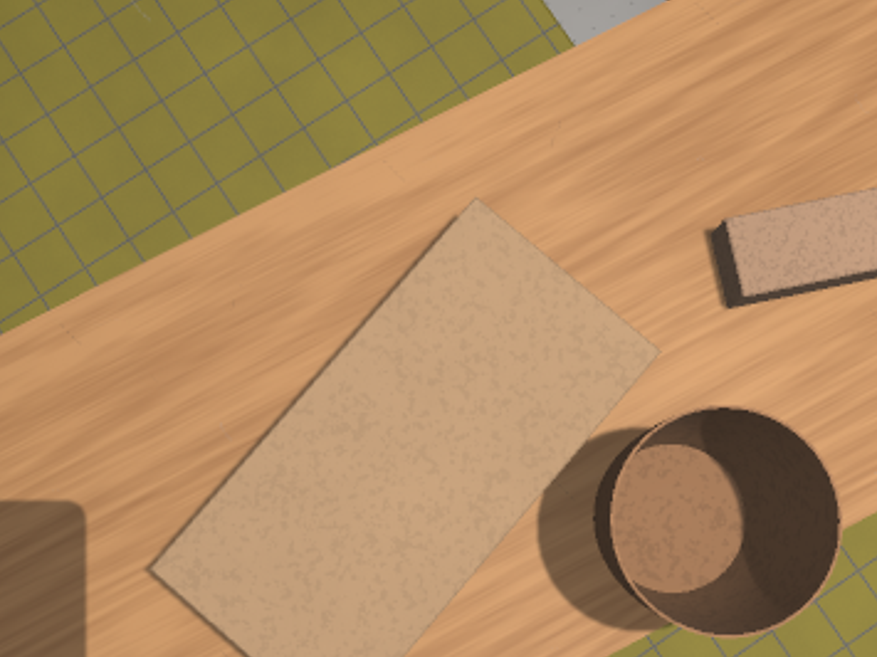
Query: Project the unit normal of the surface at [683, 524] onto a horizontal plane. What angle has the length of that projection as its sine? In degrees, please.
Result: 0
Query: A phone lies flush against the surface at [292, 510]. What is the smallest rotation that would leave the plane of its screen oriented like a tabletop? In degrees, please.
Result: 0
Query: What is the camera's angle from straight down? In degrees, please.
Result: 11
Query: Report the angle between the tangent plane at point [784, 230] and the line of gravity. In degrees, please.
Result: 90
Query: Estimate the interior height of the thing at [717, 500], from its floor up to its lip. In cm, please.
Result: 8.7
